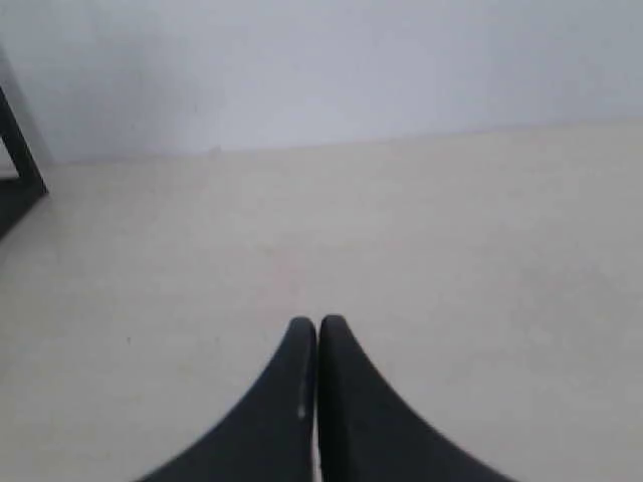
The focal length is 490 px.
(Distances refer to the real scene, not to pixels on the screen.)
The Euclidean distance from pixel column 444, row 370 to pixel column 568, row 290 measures 129mm.
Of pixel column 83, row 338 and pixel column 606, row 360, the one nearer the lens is pixel column 606, row 360.
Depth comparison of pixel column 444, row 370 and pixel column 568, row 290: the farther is pixel column 568, row 290.
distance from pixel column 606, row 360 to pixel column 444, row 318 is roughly 107mm
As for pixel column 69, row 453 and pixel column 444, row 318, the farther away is pixel column 444, row 318.
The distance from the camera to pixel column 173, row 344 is 389mm.
